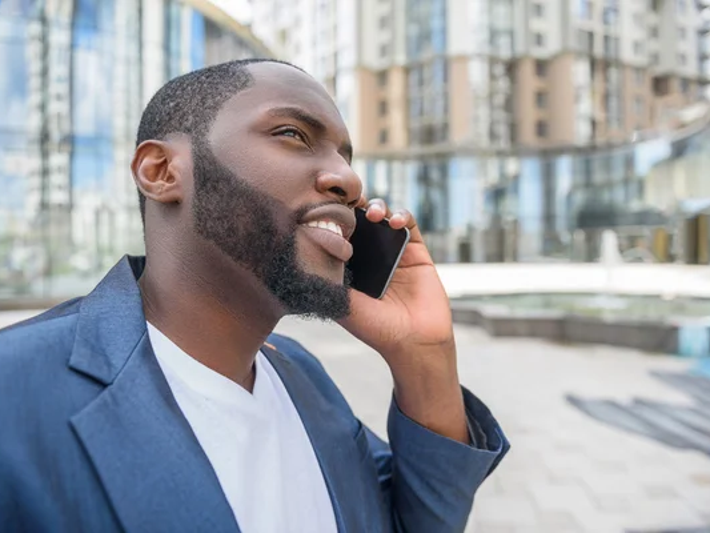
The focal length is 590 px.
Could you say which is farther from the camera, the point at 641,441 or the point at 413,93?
the point at 413,93

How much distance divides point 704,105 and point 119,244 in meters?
42.9

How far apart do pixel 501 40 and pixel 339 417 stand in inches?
1891

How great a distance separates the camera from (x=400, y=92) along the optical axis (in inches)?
1802

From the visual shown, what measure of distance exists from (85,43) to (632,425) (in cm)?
1802

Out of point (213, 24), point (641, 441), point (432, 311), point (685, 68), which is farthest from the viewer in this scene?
point (685, 68)

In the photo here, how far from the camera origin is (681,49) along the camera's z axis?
5407 centimetres

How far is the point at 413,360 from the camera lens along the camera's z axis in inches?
55.1

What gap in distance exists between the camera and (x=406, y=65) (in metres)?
45.9

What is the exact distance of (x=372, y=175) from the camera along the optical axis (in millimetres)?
42300

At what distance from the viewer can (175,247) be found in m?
1.16

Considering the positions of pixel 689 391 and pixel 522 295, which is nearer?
pixel 689 391

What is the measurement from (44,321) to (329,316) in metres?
0.52

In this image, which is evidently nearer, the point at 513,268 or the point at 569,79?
the point at 513,268

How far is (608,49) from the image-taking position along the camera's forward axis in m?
49.0

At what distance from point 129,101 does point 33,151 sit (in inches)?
130

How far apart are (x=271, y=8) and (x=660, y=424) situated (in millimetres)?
56627

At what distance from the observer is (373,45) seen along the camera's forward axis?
153 feet

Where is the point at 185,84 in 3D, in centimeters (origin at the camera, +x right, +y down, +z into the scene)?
(-36, -39, 125)

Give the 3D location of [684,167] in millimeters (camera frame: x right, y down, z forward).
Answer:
(18272, -5512, 32858)

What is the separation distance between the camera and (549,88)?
46886 millimetres

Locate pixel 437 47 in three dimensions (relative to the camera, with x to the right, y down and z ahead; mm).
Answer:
(6142, -16311, 43800)

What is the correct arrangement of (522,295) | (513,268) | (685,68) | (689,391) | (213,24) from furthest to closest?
(685,68) → (513,268) → (213,24) → (522,295) → (689,391)
